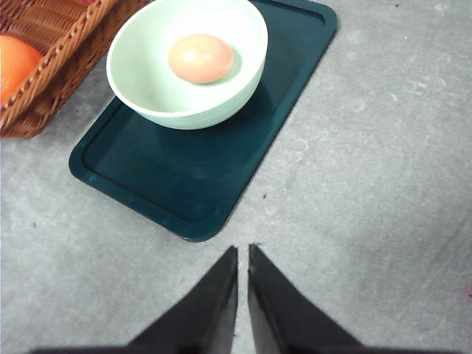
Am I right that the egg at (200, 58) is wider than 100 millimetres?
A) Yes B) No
B
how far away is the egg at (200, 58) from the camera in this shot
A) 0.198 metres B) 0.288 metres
B
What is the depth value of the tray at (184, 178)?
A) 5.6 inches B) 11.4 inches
B
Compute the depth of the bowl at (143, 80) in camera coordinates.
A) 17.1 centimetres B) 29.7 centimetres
B
